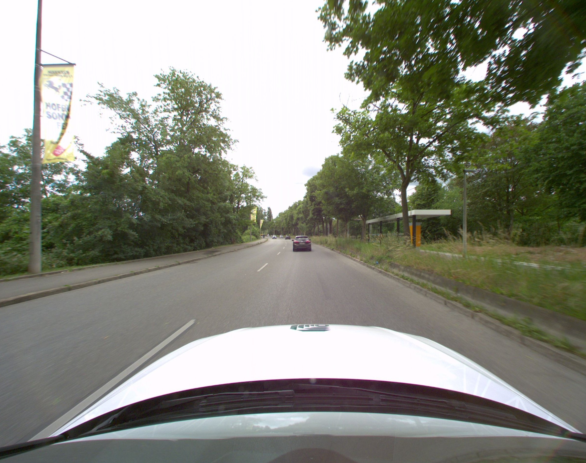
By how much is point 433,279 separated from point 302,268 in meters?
5.58

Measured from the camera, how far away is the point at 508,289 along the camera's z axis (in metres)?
4.02

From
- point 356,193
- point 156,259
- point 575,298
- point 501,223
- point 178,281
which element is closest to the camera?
point 575,298

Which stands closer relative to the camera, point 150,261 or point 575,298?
point 575,298

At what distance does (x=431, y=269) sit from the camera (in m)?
6.85

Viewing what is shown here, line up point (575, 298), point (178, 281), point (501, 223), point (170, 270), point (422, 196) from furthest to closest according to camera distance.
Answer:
point (422, 196) → point (501, 223) → point (170, 270) → point (178, 281) → point (575, 298)

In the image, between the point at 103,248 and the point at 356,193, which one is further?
the point at 356,193

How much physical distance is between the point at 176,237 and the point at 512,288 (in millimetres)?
24156

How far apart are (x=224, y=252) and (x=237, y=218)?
461 inches

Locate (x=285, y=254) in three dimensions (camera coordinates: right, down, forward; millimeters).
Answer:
(-511, 1811, 18667)

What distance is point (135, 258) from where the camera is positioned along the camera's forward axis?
49.8 feet

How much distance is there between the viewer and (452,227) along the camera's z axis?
37.6 meters

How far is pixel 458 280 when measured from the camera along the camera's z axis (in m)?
5.25

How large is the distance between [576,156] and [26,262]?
30.1 m

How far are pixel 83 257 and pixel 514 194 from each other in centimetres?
3311

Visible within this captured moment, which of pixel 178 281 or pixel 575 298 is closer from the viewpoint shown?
pixel 575 298

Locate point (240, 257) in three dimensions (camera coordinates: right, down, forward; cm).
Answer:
(-363, 183, 1682)

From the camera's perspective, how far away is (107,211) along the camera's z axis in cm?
1354

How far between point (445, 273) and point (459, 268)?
625 millimetres

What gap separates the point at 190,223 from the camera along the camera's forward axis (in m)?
18.4

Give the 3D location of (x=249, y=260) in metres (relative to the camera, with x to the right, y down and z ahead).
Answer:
(-2.65, 1.78, 14.67)

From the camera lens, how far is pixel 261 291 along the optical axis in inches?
260

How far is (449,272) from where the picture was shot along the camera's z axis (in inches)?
233
